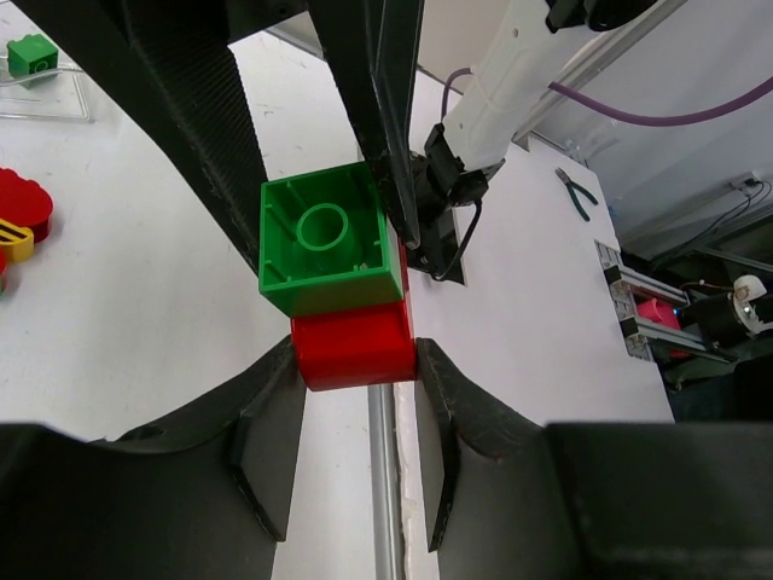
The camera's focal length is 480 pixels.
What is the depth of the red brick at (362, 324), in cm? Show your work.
True size: about 3.3 cm
Edge pixels: (291, 333), (411, 319)
Apparent size = sqrt((411 - 291)^2 + (333 - 319)^2) = 121 px
Distance = focal length * true size / apparent size = 480 * 3.3 / 121 = 13.1 cm
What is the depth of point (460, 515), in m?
0.065
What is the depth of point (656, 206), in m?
2.414
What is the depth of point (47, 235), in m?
0.377
